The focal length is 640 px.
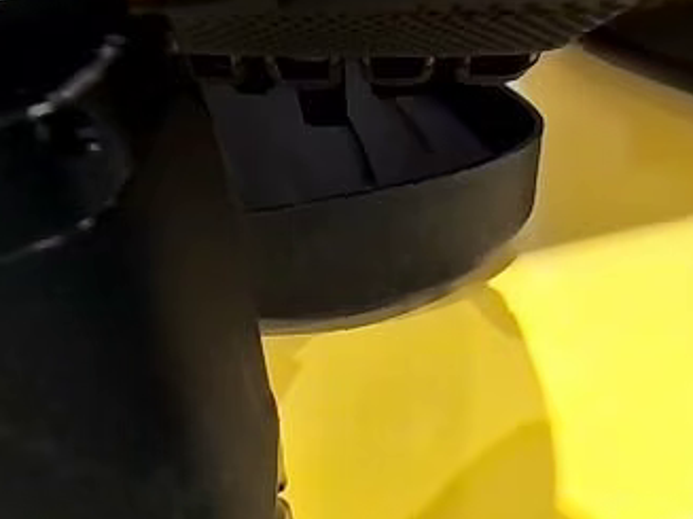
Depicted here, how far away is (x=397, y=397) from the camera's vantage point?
0.153m

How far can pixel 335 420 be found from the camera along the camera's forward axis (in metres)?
0.149

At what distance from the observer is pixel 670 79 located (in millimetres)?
288

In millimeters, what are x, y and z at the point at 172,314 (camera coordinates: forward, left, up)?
(50, 13, -4)

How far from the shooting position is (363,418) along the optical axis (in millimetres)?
149

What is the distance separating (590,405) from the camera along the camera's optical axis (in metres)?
0.145

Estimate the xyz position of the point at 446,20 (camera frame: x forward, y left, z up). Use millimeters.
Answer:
(62, -10, 24)

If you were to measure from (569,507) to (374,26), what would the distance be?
0.102 m

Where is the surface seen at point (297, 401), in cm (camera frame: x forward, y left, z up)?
(15.5, 1.2, -3.3)

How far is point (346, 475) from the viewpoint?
13.8cm

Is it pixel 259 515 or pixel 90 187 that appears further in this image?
pixel 259 515

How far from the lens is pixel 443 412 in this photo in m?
0.148

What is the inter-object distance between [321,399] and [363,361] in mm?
15

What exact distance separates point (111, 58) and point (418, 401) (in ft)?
0.395

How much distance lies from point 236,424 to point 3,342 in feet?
0.072

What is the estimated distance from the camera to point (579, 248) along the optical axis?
0.190 m

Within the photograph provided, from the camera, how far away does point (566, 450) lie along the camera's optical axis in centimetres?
13.6

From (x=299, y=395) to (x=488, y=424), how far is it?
0.146ft

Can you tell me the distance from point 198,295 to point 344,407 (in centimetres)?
10.4
